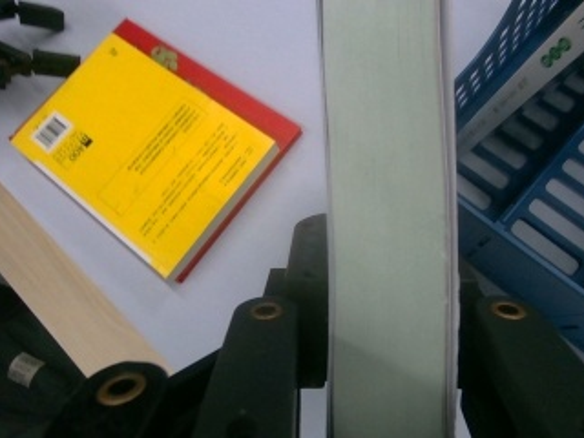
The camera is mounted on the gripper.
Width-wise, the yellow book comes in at 144 mm.
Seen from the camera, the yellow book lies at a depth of 351 mm.
